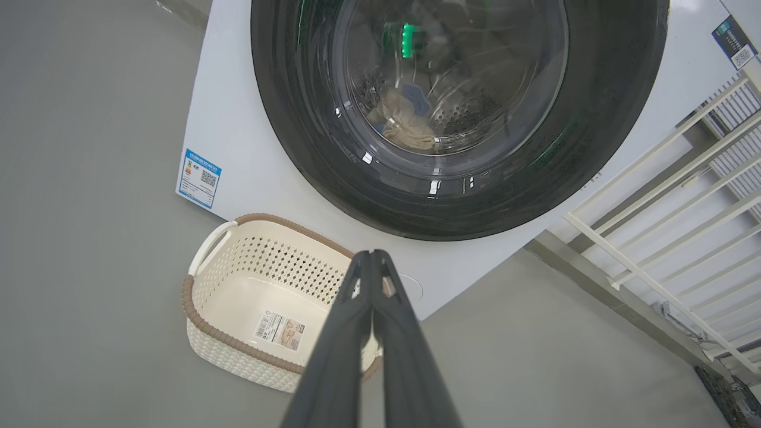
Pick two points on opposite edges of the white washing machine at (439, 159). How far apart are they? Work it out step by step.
Actual span ≈ 70.7 cm
Endpoints: (181, 159), (635, 159)
Span in the image = 635 - 181 = 454 px
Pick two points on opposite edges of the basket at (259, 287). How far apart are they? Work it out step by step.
Actual span ≈ 23.0 cm
Endpoints: (224, 369), (288, 221)
Span in the image = √((288 - 224)² + (369 - 221)²) = 161 px
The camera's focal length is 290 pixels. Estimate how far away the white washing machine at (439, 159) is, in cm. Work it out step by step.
Distance from the camera = focal length × actual span / span in the image = 290 × 70.7 / 454 = 45.2 cm
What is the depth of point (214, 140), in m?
0.474
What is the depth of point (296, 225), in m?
0.500
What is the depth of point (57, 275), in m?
0.385
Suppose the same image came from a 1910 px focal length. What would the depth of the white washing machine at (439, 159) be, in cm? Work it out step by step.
Distance from the camera = focal length × actual span / span in the image = 1910 × 70.7 / 454 = 297.4 cm
